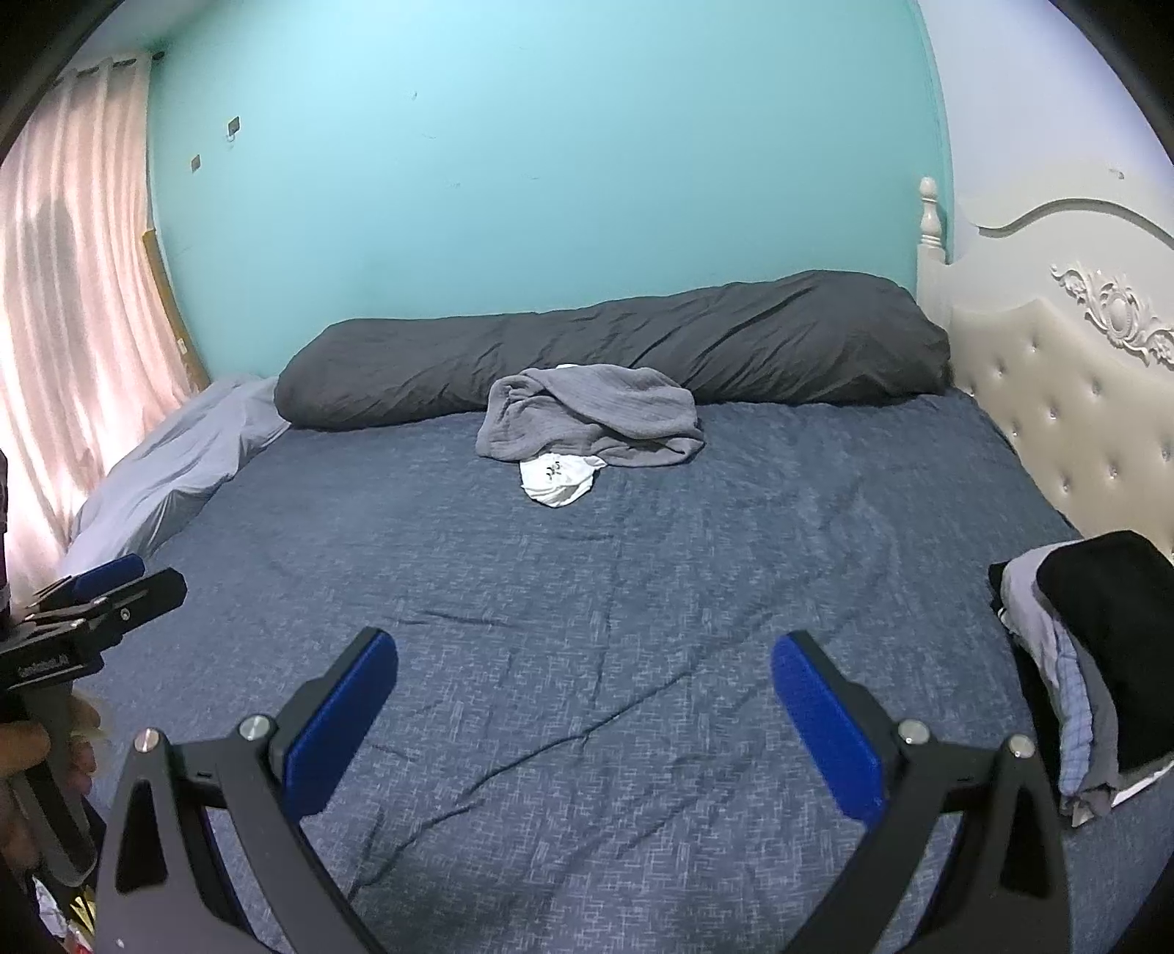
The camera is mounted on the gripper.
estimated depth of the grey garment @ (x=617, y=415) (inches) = 32.9
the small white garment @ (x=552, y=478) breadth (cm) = 13.0
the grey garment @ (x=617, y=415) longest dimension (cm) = 42.6
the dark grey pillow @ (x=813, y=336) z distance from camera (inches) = 33.0
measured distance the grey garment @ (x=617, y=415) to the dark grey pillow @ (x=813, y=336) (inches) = 18.7
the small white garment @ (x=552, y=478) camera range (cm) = 78.4
